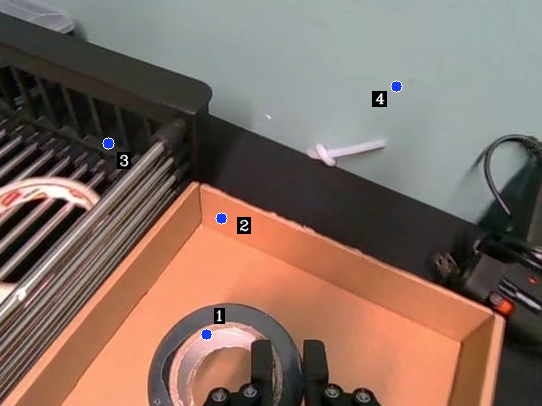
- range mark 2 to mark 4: 15.0 cm
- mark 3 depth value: 33.6 cm
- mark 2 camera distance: 30.4 cm
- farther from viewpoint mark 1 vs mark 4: Mark 4
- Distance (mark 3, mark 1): 20.4 cm
